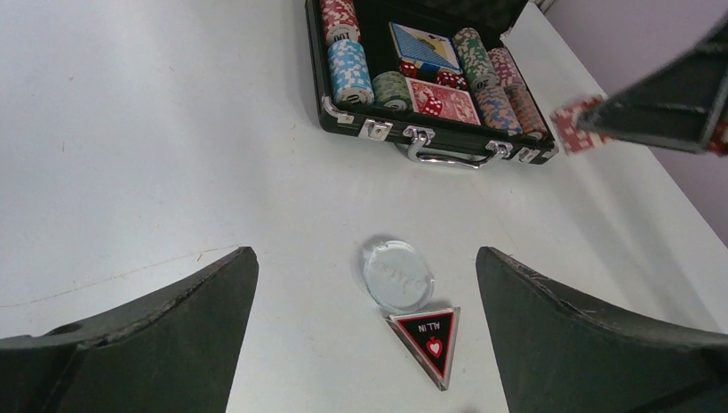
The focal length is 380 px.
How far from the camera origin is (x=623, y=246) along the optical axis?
482 mm

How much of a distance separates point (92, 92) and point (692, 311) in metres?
0.691

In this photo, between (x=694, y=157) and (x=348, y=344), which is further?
(x=694, y=157)

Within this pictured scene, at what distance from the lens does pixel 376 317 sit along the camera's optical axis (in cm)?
30.4

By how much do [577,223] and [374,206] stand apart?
27.7 centimetres

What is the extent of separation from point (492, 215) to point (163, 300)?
1.227 ft

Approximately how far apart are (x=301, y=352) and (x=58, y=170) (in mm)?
214

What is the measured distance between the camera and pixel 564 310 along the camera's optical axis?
83 millimetres

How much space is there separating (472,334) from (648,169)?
1.632ft

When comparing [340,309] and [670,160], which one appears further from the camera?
[670,160]

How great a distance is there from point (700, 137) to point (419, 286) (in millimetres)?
224

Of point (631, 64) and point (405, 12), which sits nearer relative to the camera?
point (405, 12)

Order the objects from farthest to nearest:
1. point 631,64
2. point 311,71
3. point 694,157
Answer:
1. point 631,64
2. point 694,157
3. point 311,71

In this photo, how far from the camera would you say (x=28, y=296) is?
0.745 feet

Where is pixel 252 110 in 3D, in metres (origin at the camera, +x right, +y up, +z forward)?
(-0.105, 0.090, 0.361)

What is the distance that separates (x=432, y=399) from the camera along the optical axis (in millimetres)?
288

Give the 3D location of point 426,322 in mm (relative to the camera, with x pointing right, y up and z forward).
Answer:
(51, -95, 312)

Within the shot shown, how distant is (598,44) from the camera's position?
0.751m

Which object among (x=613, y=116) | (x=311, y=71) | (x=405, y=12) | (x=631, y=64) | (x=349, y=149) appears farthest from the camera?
(x=631, y=64)

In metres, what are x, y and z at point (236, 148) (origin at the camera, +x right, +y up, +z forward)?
(-0.111, 0.050, 0.334)

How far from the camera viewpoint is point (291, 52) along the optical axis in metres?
0.423

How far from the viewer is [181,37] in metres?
0.374

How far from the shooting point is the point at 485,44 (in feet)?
1.753
